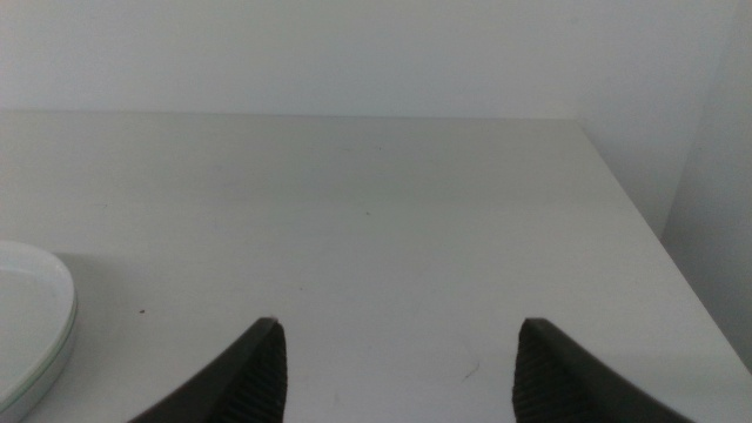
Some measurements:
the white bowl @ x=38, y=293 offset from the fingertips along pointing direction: 0.214 meters
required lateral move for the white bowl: left
